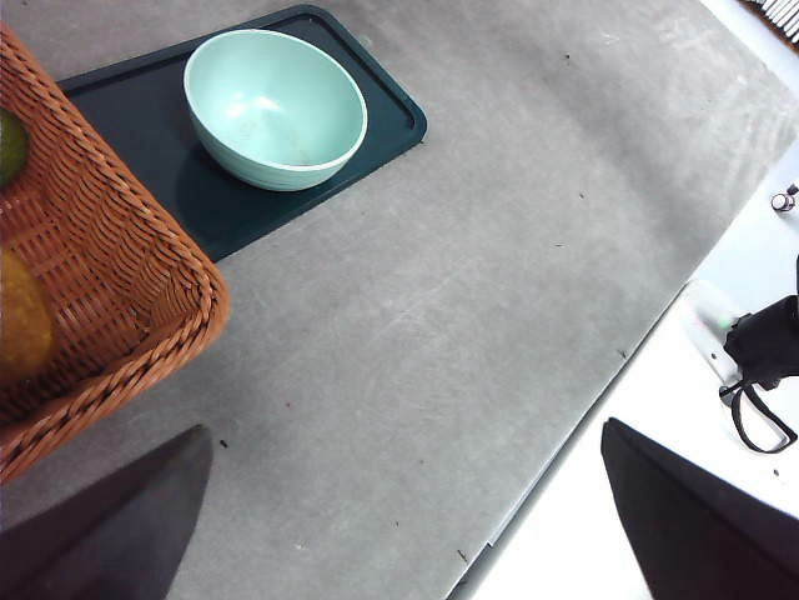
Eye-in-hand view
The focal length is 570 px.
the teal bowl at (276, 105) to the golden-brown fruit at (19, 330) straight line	25 cm
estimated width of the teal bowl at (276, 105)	12 cm
